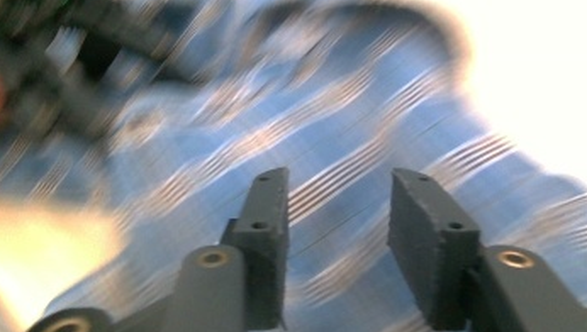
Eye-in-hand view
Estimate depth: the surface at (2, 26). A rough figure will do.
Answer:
17 cm.
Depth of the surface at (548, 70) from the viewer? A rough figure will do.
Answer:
25 cm.
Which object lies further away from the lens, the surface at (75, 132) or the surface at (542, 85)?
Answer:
The surface at (542, 85).
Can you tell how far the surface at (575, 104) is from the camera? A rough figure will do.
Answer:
23 cm.
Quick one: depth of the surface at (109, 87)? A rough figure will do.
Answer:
25 cm.
